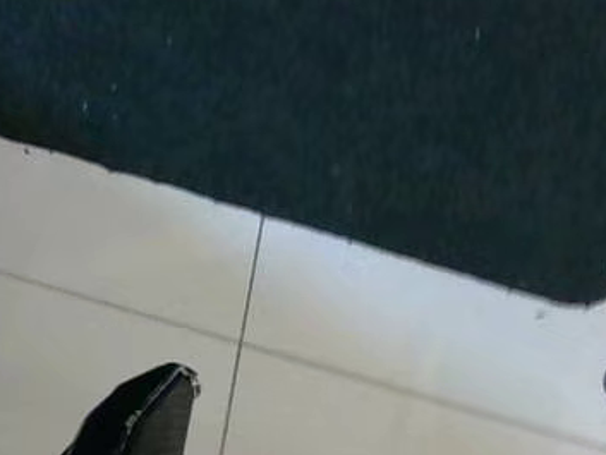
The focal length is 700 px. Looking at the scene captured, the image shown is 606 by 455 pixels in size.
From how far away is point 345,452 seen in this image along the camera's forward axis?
83.8 centimetres

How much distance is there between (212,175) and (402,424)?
14.24 inches

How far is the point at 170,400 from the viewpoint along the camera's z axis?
0.325 ft

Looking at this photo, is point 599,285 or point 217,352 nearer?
point 599,285

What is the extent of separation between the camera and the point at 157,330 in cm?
83.4

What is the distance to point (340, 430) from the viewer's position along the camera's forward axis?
0.827m

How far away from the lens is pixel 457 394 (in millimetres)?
759

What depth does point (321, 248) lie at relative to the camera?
2.369 ft

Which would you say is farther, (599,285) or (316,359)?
(316,359)

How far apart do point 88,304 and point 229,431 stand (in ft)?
0.758

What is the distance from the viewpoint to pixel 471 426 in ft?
2.538

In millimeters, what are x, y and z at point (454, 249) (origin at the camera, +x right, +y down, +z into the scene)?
(148, 23, 677)

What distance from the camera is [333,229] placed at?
70.0cm

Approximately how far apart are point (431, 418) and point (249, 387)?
220mm

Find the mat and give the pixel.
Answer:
(318, 43)

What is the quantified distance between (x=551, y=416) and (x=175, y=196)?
472 millimetres

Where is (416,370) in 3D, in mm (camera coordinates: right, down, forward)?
(126, 159, 761)
